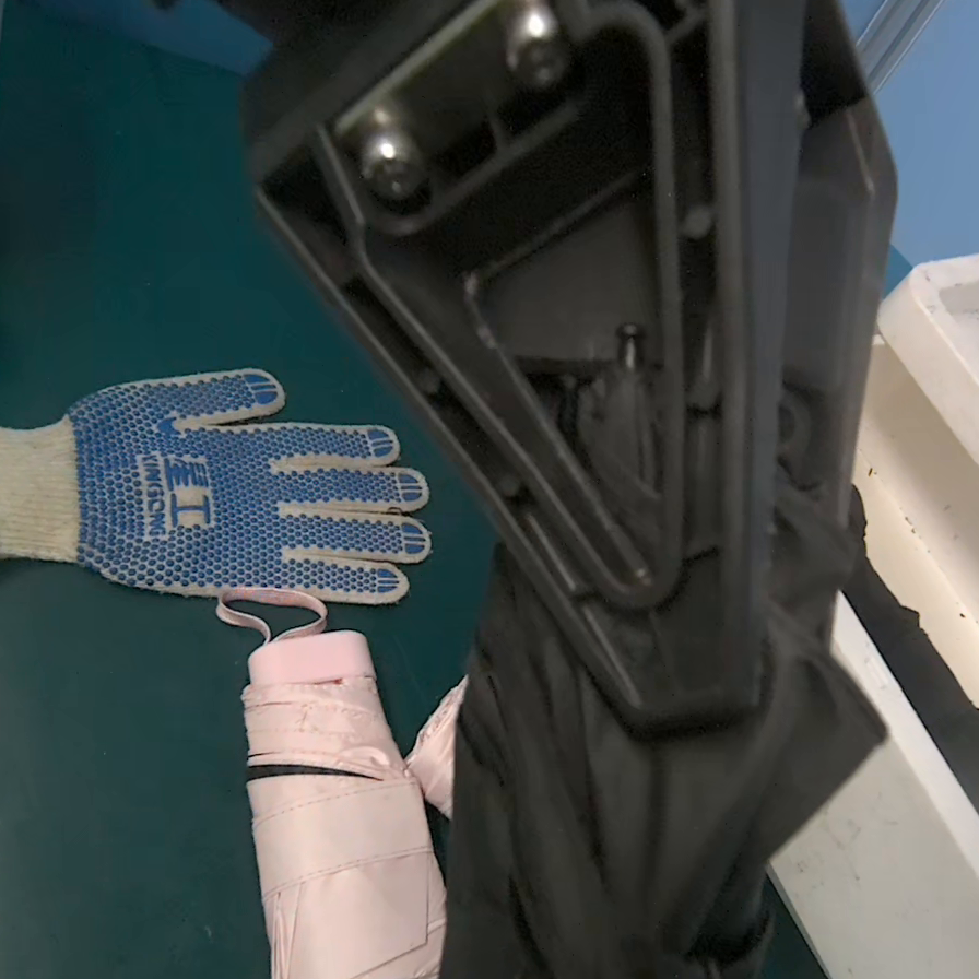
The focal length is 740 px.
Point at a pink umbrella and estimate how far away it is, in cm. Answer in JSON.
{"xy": [341, 847], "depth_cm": 30.6}
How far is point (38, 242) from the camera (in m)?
0.435
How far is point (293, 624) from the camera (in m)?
0.387
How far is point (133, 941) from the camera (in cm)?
29.0
